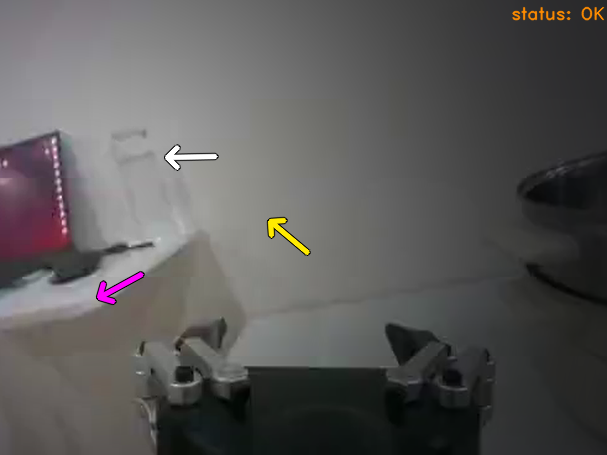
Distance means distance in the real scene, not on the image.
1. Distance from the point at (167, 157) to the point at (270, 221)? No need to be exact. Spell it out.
Twenty-four centimetres
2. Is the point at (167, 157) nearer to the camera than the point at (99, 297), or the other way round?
The point at (99, 297)
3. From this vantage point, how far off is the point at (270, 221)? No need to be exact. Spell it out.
Seventy-nine centimetres
